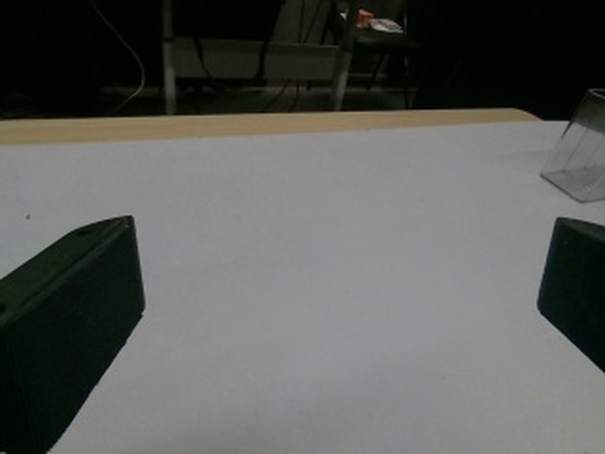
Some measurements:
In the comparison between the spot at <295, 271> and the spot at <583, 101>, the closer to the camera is the spot at <295, 271>.
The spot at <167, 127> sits 18.2 inches from the camera.
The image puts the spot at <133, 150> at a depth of 14.8 inches.
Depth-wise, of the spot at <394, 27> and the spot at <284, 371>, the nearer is the spot at <284, 371>.
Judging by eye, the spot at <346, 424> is 8.0 inches from the camera.
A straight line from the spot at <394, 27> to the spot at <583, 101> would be 70.9 inches long.
